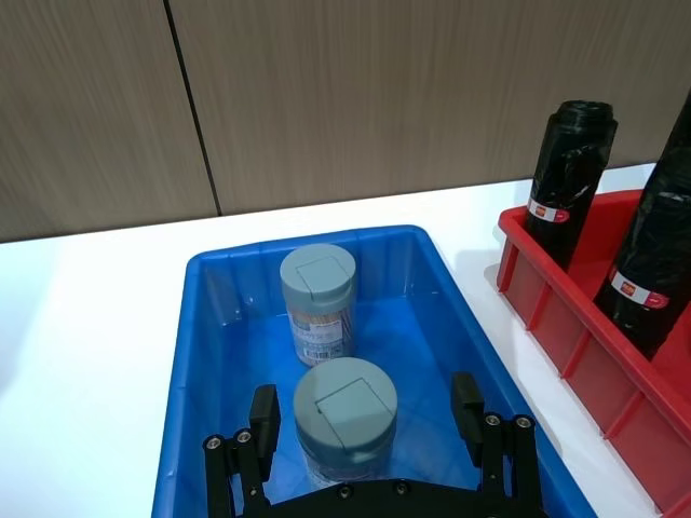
Q1. 1.9cm of clearance, enough for the pale blue-grey lid at 317,272?
A1. nope

